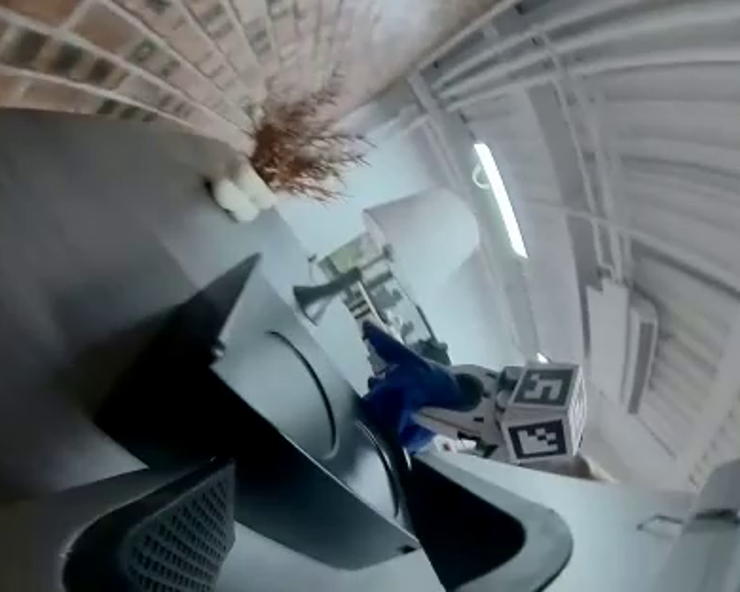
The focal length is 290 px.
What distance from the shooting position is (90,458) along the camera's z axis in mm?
79

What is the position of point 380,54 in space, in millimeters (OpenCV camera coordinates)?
(98, -1207, 1211)

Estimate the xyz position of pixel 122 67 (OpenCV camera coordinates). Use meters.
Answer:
(-0.352, -0.358, 0.266)

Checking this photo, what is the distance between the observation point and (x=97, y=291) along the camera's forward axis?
129 mm

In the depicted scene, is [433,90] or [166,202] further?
[433,90]

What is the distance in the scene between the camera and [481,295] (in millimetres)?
4205

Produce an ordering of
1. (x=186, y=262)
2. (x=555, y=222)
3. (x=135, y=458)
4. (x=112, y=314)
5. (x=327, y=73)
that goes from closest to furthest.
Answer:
(x=135, y=458)
(x=112, y=314)
(x=186, y=262)
(x=327, y=73)
(x=555, y=222)

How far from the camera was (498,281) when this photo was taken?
12.360 feet

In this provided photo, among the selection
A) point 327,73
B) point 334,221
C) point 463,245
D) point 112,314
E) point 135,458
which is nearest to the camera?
point 135,458

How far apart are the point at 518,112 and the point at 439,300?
100.27 inches

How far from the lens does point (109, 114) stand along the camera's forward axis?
0.332 metres

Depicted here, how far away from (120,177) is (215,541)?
0.302 meters

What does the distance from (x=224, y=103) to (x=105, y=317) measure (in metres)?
0.851

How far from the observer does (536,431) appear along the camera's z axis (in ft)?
0.800

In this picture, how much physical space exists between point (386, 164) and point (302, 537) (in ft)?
12.195

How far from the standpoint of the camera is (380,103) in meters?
3.103

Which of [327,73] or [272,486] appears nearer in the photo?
[272,486]

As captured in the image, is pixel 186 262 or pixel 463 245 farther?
pixel 463 245

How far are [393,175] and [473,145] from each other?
1.005 m

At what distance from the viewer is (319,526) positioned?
158mm

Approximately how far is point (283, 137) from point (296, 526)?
1.507ft

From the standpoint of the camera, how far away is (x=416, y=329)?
4.031m

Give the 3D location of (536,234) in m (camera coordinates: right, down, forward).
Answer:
(1.822, -0.670, 2.993)
